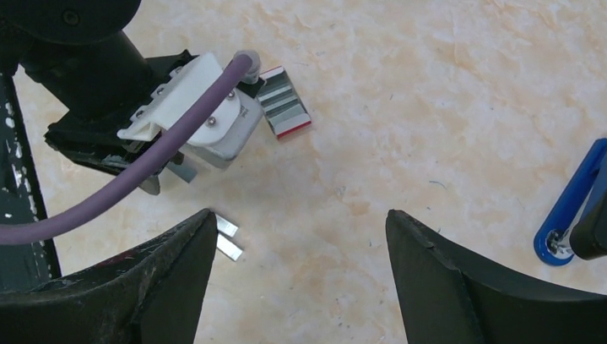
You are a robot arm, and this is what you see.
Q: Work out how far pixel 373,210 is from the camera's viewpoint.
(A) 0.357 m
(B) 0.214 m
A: A
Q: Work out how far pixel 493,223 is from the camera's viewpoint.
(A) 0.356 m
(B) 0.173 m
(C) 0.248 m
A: A
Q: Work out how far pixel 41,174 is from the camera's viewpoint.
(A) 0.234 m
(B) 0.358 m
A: B
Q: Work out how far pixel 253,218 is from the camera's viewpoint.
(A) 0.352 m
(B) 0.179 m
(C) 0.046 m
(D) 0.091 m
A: A
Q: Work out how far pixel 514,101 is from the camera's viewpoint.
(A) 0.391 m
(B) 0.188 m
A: A
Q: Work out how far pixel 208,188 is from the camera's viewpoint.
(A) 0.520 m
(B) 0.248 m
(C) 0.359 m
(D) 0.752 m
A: C
